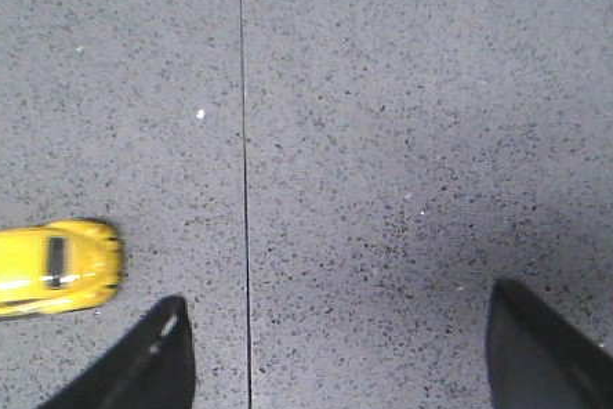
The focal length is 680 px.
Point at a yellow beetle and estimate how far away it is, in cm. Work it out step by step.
Pixel: (54, 267)
Edges: (6, 231), (15, 313)
Span in the image = sqrt((15 - 6)**2 + (313 - 231)**2) = 82 px
Real span ~ 4.1 cm
Depth = focal length * real span / span in the image = 680 * 4.1 / 82 = 34.0 cm
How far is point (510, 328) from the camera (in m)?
0.101
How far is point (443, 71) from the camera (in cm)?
38.1
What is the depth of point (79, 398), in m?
0.082
